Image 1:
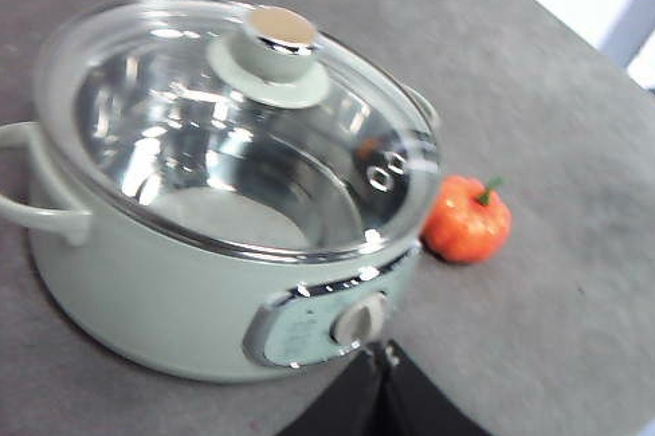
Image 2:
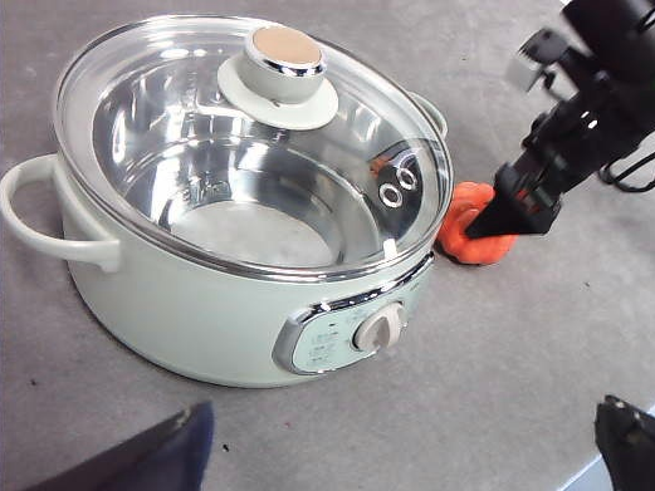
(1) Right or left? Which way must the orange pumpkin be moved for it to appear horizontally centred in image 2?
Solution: left
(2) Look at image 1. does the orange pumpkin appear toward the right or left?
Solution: right
